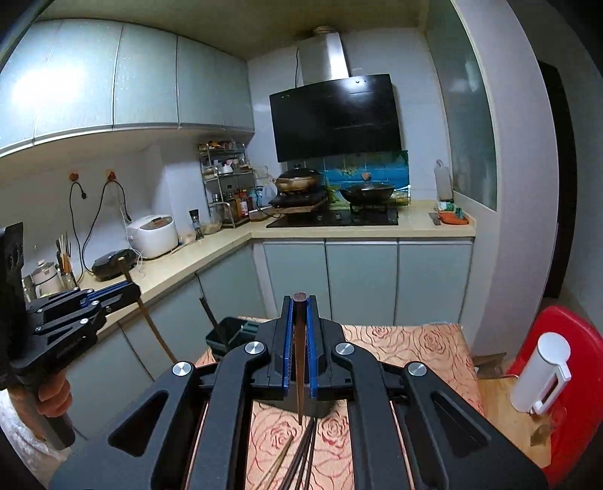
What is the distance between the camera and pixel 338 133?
1.355 metres

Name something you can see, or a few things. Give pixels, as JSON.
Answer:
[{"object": "dark holder box", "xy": [224, 334]}, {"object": "darker chopstick", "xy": [299, 362]}]

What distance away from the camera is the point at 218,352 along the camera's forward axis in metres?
0.365

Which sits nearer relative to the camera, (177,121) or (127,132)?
(127,132)

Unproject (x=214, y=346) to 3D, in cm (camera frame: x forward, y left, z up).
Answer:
(35.7, 14.7, -17.1)

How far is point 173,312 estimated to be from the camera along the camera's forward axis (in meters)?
0.825

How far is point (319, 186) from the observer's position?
1.455 m

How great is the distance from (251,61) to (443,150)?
5.410 ft

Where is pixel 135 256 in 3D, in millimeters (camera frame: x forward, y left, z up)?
(1004, 864, -47)

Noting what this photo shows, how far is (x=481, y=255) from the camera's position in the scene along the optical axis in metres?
0.779

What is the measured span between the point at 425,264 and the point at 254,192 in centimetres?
129.9

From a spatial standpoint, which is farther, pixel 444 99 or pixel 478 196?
pixel 444 99

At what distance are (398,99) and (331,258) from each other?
3.780 ft

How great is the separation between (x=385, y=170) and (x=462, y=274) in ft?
2.796

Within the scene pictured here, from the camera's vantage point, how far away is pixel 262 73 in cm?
146.7

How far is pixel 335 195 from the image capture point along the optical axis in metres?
1.628

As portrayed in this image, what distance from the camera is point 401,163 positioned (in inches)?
53.98

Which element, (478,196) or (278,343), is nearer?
(278,343)
